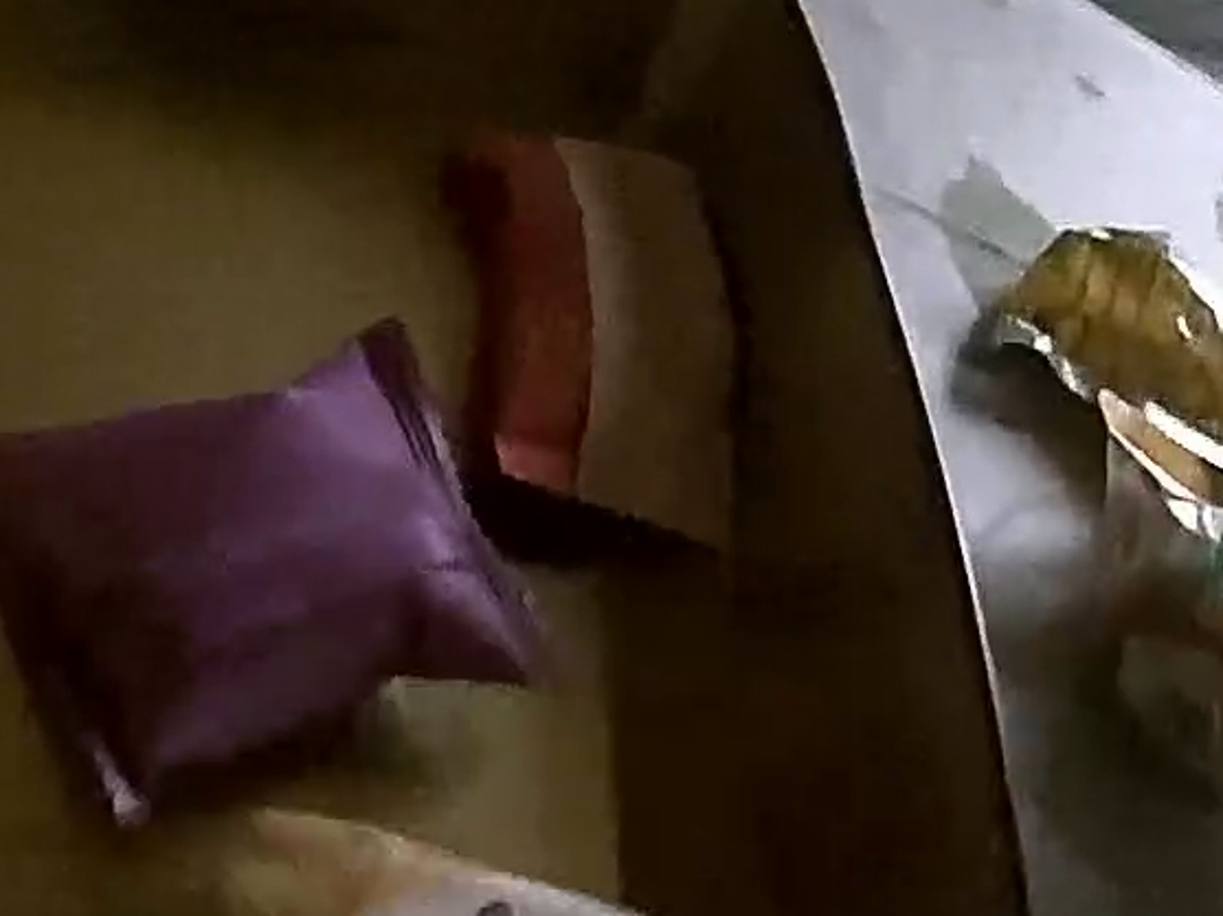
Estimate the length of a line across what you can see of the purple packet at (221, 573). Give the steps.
Actual span ≈ 6.1 cm
Edges: (12, 655), (463, 481)
Span in pixels = √((463 - 12)² + (655 - 481)²) = 483 px
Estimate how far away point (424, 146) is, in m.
0.246
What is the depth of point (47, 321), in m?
0.199
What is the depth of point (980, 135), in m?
0.331
